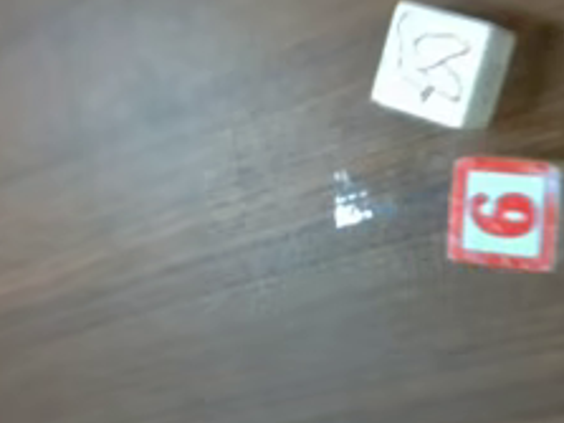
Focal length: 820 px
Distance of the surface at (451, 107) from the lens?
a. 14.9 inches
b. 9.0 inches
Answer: b. 9.0 inches
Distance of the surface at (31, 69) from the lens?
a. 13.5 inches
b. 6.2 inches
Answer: a. 13.5 inches
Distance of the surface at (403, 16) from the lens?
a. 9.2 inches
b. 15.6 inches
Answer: a. 9.2 inches
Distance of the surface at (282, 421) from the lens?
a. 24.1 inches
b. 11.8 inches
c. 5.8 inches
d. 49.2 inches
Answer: b. 11.8 inches
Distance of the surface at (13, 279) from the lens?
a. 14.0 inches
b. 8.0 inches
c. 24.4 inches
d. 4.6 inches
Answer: a. 14.0 inches
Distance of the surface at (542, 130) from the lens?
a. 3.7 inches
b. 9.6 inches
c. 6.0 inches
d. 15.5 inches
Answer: b. 9.6 inches
